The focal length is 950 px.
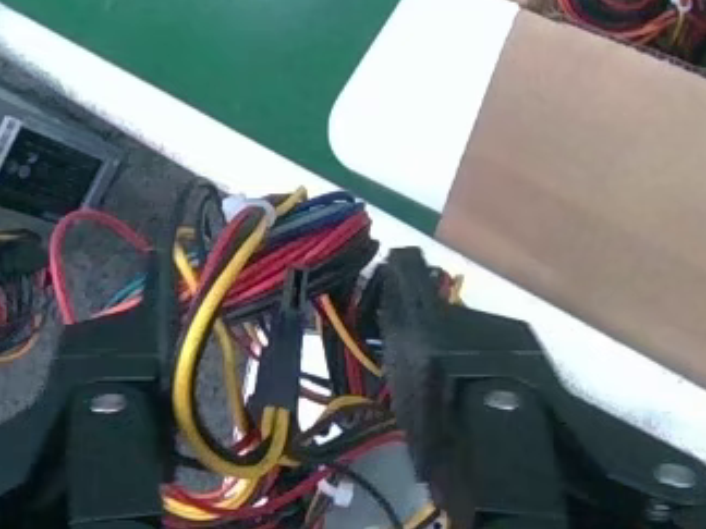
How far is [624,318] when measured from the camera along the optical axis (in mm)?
425

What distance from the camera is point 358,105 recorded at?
2.585 feet

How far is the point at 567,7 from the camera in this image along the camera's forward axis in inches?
16.78

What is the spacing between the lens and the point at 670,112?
397 mm

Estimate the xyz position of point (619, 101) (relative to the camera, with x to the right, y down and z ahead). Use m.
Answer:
(0.108, -0.067, 0.407)

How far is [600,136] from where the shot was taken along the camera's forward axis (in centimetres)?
41.4

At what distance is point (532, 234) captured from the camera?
0.440 metres

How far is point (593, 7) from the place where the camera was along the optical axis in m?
0.427

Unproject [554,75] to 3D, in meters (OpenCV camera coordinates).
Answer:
(0.084, -0.081, 0.420)

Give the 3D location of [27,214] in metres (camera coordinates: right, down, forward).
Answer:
(-0.182, -0.028, 0.510)

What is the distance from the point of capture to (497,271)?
17.82 inches

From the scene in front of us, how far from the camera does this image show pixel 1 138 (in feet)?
1.533
